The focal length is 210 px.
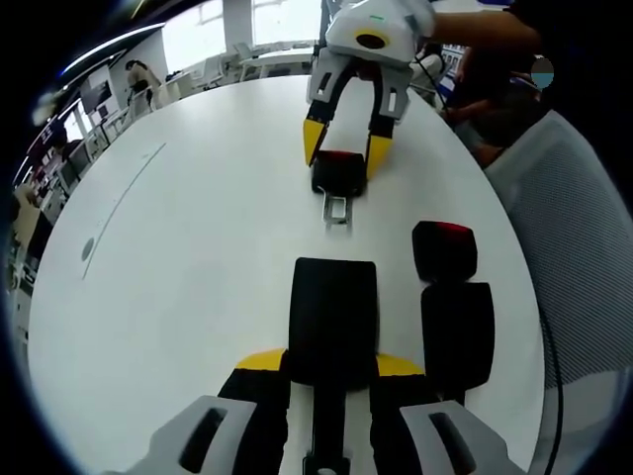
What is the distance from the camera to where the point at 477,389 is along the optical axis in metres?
0.10

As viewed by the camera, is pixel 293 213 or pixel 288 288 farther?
pixel 293 213

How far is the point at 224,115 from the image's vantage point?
1.016ft

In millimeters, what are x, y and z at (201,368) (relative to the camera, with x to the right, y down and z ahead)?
(-87, 81, 111)

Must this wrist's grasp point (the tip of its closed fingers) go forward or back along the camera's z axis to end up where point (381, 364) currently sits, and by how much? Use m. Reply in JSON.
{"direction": "back", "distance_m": 0.027}

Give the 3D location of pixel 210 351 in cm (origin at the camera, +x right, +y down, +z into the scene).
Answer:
(-8.1, 6.9, 11.8)

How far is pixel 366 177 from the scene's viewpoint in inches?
7.93

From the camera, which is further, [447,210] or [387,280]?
[447,210]

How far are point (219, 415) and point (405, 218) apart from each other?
0.19 m

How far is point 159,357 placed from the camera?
10.9 centimetres

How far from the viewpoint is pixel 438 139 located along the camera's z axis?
27.8cm

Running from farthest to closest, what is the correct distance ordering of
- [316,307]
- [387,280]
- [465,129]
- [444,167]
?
[465,129]
[444,167]
[387,280]
[316,307]

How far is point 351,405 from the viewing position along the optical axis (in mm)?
106

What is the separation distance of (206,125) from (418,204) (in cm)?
38.4

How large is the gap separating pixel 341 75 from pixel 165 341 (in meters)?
0.28

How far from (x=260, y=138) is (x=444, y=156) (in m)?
0.27

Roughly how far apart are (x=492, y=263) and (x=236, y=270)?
235 millimetres

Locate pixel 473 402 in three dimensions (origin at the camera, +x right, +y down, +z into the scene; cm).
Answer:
(11.3, 11.5, 10.0)

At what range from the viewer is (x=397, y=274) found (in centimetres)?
15.3

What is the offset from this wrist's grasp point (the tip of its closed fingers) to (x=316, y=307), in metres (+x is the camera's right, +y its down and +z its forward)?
(-0.009, -0.031, -0.010)

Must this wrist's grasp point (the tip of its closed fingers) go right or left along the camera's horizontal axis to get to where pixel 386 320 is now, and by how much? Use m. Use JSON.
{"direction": "right", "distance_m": 0.038}

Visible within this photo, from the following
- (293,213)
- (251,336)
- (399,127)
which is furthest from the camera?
(399,127)

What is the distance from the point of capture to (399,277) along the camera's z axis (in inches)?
5.99

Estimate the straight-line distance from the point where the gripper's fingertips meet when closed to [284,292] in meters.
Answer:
0.05

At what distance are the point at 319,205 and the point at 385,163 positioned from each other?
104 millimetres

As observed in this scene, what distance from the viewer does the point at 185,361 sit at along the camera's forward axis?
112mm
